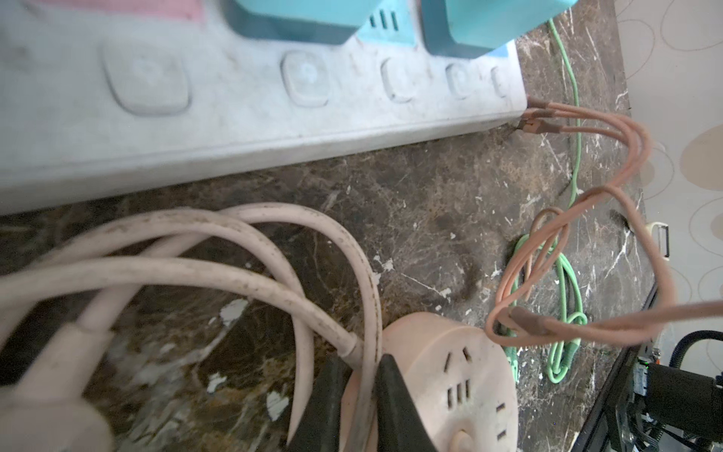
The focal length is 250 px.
Tell me the distance from the viewpoint to the surface at 441,338.
111 mm.

in the picture how much farther away the surface at 618,398 is than the surface at 61,353
224 mm.

Work out how far the surface at 325,235 is from the camera's viewpoint.
115 mm.

how far away is the surface at 499,398 from the camera in this shot
126 mm.

Compare the surface at 128,208 with the surface at 549,199: which one is closer to the camera?
The surface at 128,208.

